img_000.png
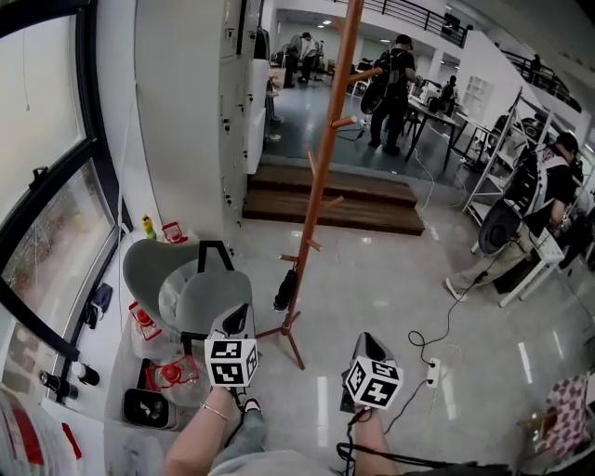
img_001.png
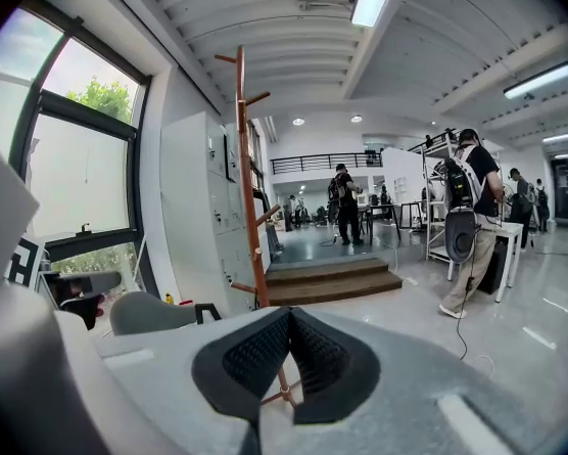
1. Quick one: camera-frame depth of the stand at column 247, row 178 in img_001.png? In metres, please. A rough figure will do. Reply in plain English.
It's about 0.4 m away.
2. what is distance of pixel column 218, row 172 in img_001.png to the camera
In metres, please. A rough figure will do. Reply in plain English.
Roughly 1.1 m.
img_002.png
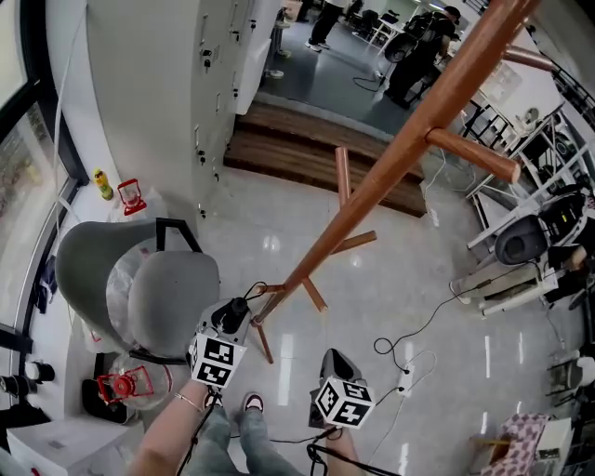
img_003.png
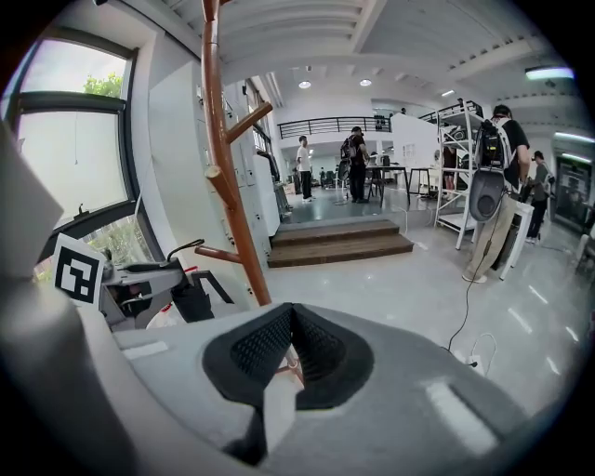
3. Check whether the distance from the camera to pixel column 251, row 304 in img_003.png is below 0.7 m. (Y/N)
N
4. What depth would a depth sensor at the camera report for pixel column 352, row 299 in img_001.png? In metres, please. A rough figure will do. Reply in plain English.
Maybe 1.6 m.
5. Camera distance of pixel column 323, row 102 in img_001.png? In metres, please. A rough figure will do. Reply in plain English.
I'd estimate 1.9 m.
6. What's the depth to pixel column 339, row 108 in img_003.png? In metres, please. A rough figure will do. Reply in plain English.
Roughly 4.5 m.
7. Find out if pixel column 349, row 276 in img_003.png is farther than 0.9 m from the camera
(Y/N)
Y
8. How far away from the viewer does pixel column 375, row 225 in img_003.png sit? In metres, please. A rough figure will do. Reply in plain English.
Somewhere near 1.8 m.
